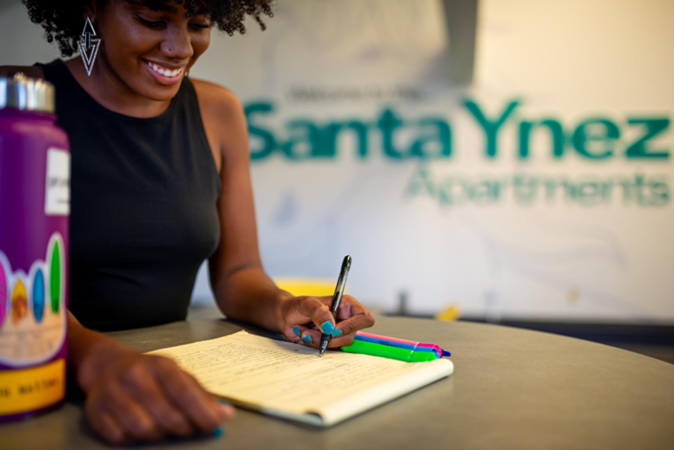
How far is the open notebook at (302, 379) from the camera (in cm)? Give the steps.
Edges: (150, 352), (415, 390)
Actual size parallel to the image plane: about 31.9 cm
Size in pixels = sqrt((415 - 150)^2 + (390 - 352)^2) = 268 px
Focal length: about 590 px
Depth = focal length * actual size / size in pixels = 590 * 31.9 / 268 = 70.2 cm
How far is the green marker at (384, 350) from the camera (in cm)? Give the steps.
Edges: (347, 345), (435, 359)
Actual size parallel to the image plane: about 12.5 cm
Size in pixels = sqrt((435 - 347)^2 + (359 - 345)^2) = 89 px
Depth = focal length * actual size / size in pixels = 590 * 12.5 / 89 = 82.9 cm
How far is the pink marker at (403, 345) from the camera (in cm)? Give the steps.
Edges: (356, 333), (451, 352)
Actual size parallel to the image plane: about 13.8 cm
Size in pixels = sqrt((451 - 356)^2 + (352 - 333)^2) = 97 px
Depth = focal length * actual size / size in pixels = 590 * 13.8 / 97 = 83.9 cm
